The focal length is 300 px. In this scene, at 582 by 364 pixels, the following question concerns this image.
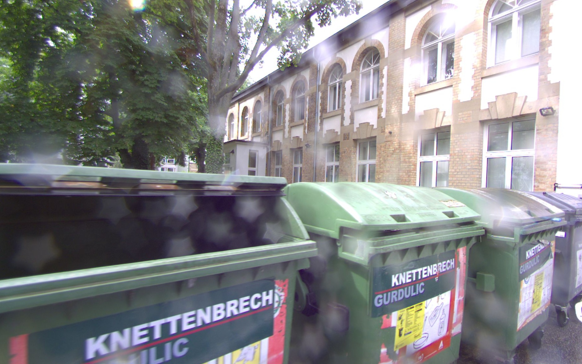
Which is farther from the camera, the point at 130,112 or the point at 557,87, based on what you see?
the point at 130,112

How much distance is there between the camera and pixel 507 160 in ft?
25.9

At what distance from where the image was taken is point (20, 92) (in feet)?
40.3

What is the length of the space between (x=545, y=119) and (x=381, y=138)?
16.2ft

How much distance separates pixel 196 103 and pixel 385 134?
335 inches

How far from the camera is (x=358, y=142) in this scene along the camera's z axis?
12.8m

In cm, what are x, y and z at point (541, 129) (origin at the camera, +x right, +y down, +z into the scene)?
(590, -119, 710)

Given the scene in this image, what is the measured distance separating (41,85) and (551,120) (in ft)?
64.7

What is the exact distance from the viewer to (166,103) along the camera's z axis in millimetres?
13225

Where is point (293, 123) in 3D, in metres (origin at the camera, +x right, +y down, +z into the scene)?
(0.12, -3.06, 16.55)

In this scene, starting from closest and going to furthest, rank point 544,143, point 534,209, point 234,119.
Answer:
point 534,209
point 544,143
point 234,119

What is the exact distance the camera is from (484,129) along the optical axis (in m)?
8.41

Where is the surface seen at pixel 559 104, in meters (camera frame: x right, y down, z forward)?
(5.98, -1.67, 6.72)

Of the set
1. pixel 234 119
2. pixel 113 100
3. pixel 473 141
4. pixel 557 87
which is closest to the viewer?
pixel 557 87

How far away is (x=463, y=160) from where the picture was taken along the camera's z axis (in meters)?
8.63

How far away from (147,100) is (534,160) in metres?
13.2

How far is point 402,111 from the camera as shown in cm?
1044

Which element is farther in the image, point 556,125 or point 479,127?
point 479,127

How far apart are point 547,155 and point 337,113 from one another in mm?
7888

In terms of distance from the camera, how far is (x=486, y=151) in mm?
8364

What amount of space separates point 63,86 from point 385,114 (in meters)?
13.5

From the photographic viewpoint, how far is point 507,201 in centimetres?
212

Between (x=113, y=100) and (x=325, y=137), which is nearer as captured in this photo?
(x=325, y=137)
